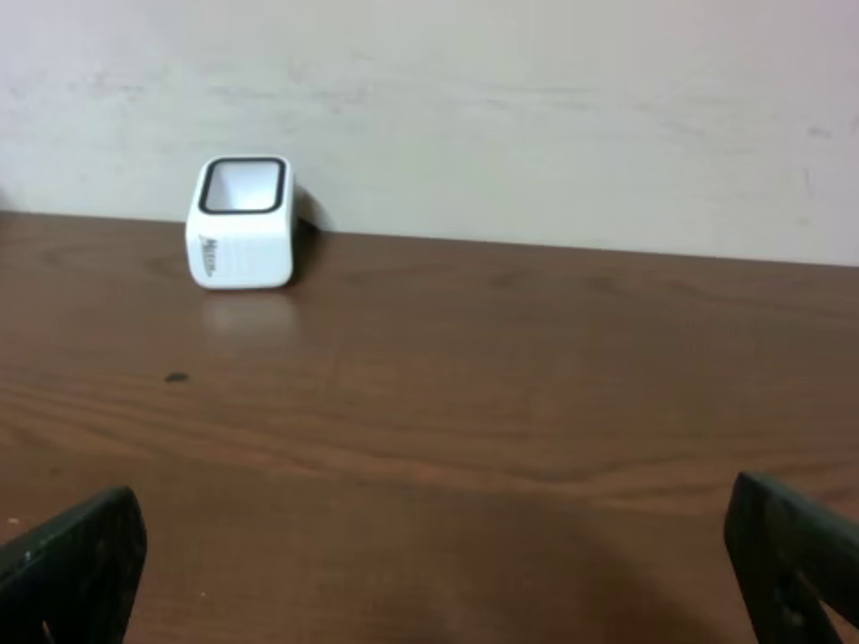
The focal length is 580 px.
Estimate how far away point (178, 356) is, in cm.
42.0
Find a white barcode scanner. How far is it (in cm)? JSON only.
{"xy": [240, 217], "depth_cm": 48.1}
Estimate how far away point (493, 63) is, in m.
0.52
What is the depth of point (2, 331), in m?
0.44
